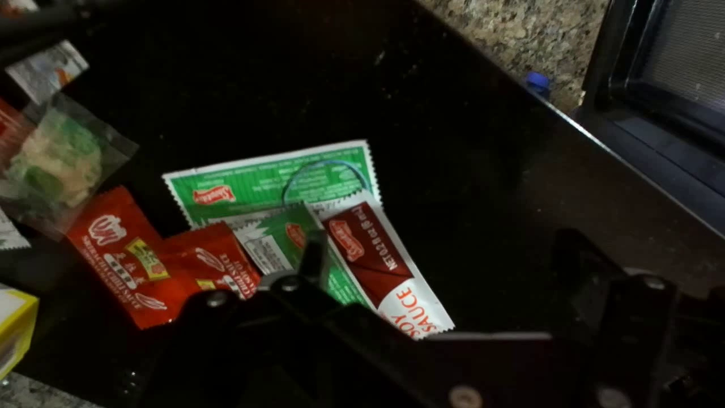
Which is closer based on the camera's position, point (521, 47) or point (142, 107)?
point (142, 107)

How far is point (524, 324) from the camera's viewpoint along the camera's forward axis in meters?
0.223

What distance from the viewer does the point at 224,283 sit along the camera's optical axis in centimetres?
21.6

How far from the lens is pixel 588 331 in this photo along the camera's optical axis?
8.82 inches

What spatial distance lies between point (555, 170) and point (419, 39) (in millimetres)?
81

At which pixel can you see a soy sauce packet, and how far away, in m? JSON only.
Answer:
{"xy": [379, 272], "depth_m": 0.208}

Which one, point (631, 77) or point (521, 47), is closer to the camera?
point (631, 77)

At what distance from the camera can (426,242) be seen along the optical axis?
20.1cm

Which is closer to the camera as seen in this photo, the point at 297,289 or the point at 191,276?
the point at 297,289

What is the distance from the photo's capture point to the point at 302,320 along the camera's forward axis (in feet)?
0.328

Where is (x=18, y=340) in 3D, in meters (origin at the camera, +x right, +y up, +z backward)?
(-0.194, -0.076, -0.233)

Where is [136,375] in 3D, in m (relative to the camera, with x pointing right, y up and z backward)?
(-0.145, -0.108, -0.263)

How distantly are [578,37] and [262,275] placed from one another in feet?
1.285

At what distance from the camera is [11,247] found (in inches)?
8.45

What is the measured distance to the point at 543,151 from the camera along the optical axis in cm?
17.6

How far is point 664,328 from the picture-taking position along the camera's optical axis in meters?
0.091

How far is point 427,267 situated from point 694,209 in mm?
189
